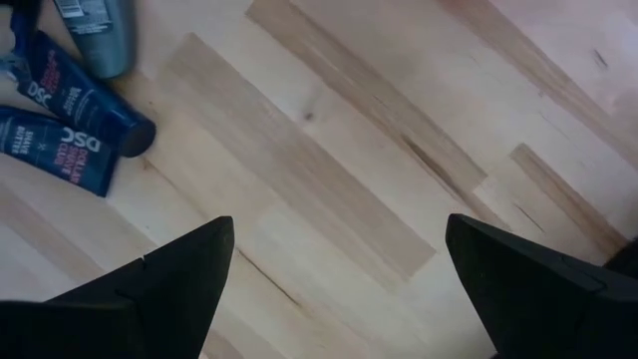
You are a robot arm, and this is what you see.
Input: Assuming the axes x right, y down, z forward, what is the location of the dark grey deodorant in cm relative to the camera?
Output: (-12.6, -9.2, 18.5)
